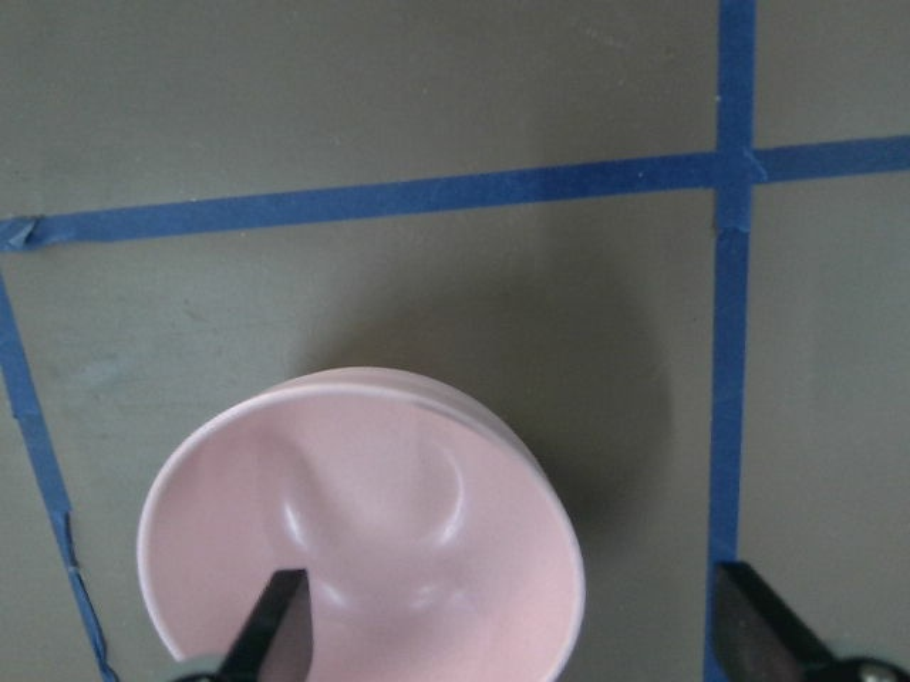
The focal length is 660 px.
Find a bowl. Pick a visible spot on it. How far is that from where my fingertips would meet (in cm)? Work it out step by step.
Where the fingertips would meet: pixel (507, 580), depth ≈ 16.0 cm
Bowl: pixel (374, 479), depth ≈ 22.1 cm
Forward = object depth - fingertip depth = 22.1 - 16.0 = 6.1 cm
Right of the fingertips ≈ -4.0 cm
Down from the fingertips ≈ -1.2 cm
Straight-line distance = sqrt(forward^2 + right^2 + down^2) = sqrt(6.1^2 + (-4.0)^2 + (-1.2)^2) = 7.4 cm
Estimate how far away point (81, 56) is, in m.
0.189
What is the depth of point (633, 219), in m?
0.193
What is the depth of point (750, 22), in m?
0.175
